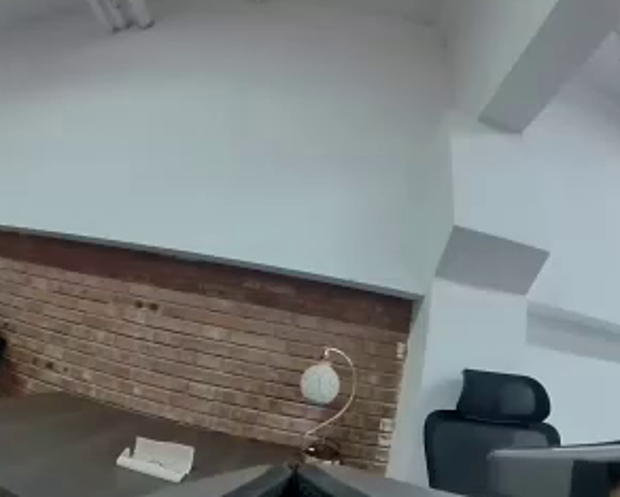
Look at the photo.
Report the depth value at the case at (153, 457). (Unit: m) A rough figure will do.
0.7m.

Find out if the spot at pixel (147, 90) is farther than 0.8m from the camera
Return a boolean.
true

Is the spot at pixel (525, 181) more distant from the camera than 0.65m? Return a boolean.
true

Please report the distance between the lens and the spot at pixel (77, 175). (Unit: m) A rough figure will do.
Maybe 1.3m.

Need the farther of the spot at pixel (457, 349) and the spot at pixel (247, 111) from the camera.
The spot at pixel (247, 111) sits farther back.

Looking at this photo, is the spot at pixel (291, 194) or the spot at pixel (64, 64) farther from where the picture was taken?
That would be the spot at pixel (64, 64).

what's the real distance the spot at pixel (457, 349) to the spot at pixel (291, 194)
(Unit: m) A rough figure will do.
It comes to 0.9m.

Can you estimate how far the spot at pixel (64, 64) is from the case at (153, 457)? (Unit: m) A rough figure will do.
The distance is about 2.2m.

